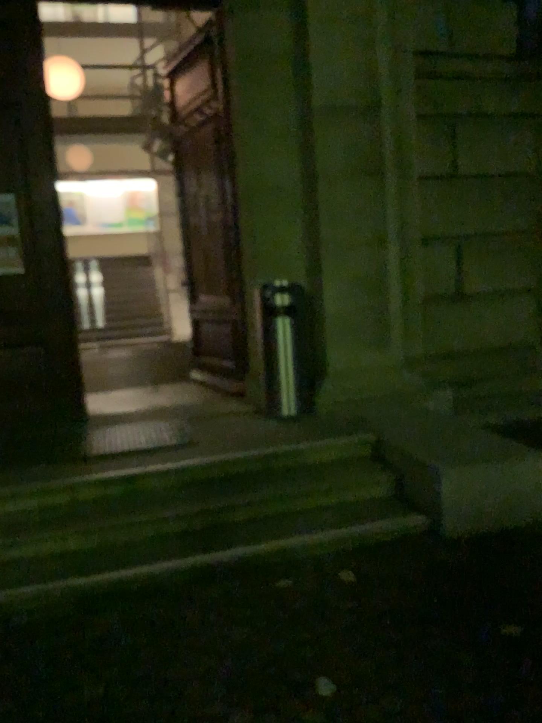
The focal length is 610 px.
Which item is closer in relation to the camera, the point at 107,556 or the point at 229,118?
the point at 107,556

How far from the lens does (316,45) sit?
15.0ft

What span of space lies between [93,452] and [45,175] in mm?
2321

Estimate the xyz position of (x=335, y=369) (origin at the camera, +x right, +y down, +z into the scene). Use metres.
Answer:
(0.52, 0.13, 4.83)

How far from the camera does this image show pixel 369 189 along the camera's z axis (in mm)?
4770

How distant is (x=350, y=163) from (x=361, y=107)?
432mm

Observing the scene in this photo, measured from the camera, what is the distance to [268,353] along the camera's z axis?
15.1 feet

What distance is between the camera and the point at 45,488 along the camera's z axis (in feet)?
11.7

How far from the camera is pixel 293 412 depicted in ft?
15.1

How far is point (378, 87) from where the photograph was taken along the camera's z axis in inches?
184

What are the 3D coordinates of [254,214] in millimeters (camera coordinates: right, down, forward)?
(-124, -1098, 4848)

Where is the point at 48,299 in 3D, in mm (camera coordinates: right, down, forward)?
(-1808, -441, 4996)

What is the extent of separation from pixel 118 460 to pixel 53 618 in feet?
3.97

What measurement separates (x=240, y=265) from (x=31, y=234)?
5.46 ft

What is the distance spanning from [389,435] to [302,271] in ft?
5.37

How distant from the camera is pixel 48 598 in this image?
295 centimetres

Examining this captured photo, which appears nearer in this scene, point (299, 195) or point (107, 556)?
point (107, 556)

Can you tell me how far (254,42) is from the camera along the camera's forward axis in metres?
4.70

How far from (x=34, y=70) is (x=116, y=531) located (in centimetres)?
362

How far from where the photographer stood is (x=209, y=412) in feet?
15.5
